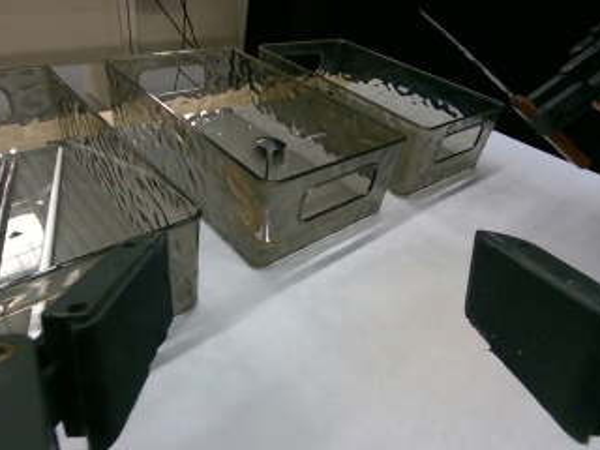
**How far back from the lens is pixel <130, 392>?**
The depth is 7.5 cm.

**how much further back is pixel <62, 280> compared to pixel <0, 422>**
Looks like 13.0 cm.

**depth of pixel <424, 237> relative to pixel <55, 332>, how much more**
Roughly 30.2 cm.

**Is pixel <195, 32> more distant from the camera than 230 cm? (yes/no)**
No.

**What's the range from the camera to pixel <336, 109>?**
Estimated at 38.7 cm.

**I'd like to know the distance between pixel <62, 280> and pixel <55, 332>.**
I get 13.4 cm.

